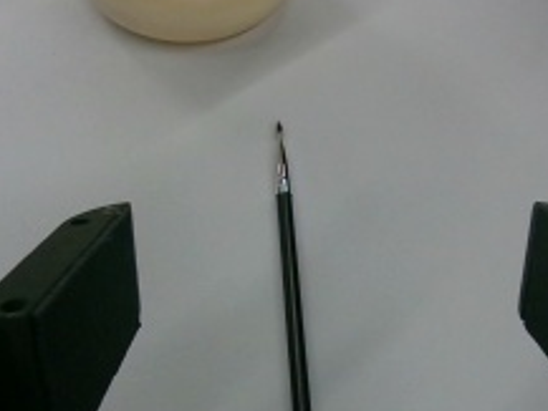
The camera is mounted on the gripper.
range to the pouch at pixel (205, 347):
Pouch not visible.
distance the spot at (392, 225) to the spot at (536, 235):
4.5 inches.
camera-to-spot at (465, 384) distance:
7.1 inches.
